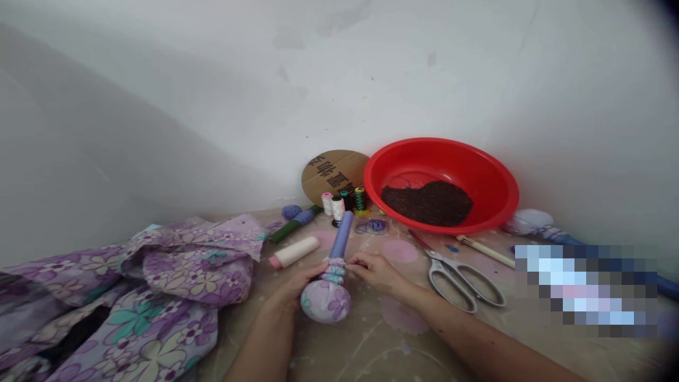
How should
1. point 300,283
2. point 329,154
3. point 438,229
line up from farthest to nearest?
point 329,154, point 438,229, point 300,283

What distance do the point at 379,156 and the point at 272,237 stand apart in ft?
1.406

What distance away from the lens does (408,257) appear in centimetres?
39.2

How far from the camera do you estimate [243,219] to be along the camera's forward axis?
0.504m

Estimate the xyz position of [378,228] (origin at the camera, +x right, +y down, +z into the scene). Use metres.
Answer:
(0.128, 0.149, 0.473)

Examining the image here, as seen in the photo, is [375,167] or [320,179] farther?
[320,179]

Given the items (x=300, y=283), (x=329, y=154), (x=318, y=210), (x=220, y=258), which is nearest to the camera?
(x=300, y=283)

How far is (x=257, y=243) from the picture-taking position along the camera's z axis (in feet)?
1.393

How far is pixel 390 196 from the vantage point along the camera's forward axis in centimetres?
55.6

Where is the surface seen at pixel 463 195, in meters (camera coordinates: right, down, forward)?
(0.420, 0.026, 0.536)

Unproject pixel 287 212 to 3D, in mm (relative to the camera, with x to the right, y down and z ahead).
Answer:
(-159, 105, 574)

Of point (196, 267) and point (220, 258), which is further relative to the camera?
point (220, 258)

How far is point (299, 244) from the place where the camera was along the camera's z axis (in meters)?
0.414

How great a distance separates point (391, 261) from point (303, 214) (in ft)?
1.029

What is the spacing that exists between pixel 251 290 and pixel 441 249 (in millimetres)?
442

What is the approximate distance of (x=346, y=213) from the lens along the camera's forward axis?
440 mm

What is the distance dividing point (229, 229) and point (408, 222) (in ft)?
1.530

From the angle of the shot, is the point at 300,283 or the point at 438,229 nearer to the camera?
the point at 300,283

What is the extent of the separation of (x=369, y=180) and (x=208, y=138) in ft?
6.829

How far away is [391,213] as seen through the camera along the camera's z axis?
42.1 centimetres

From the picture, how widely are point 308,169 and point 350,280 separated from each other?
17.20 inches

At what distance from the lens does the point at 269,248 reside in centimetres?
45.5

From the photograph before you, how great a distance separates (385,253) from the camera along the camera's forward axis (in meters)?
0.411
